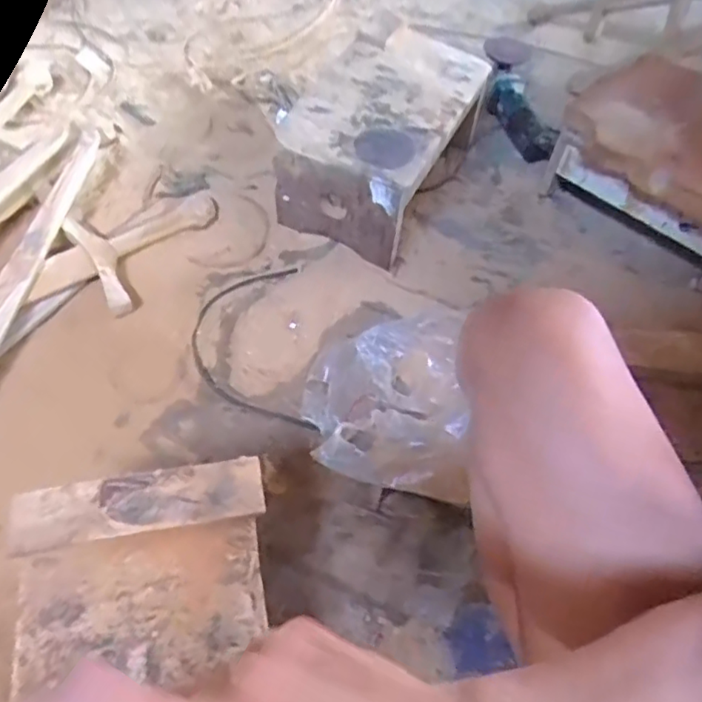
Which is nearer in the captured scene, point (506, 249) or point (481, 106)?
point (506, 249)

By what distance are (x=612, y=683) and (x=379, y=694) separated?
0.334ft

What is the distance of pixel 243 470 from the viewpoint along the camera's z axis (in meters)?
0.598

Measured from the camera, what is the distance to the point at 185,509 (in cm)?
57.2

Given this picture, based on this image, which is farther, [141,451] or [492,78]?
[492,78]

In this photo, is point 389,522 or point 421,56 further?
point 421,56

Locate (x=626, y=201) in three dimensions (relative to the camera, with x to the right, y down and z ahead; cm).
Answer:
(45.4, -24.7, 97.2)

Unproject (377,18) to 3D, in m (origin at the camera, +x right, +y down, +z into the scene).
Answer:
(0.047, -0.592, 1.048)

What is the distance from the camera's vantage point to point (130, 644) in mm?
514

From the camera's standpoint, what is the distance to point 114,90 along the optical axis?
1.196 m

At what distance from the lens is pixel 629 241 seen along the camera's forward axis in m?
1.014

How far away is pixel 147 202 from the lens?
3.379ft

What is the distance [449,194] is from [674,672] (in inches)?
37.07

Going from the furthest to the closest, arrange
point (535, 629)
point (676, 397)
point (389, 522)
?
1. point (676, 397)
2. point (389, 522)
3. point (535, 629)

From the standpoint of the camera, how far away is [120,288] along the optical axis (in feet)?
2.920

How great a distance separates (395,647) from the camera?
66.6 cm

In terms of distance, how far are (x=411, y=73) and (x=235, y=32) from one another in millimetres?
579

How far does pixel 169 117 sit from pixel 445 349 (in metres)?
0.752

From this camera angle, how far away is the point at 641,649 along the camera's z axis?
0.259 meters

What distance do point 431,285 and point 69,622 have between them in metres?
0.691

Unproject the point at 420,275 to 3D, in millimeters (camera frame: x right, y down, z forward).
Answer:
(117, -128, 991)

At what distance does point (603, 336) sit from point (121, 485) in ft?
1.508

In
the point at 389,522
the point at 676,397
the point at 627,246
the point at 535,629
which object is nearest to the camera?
the point at 535,629
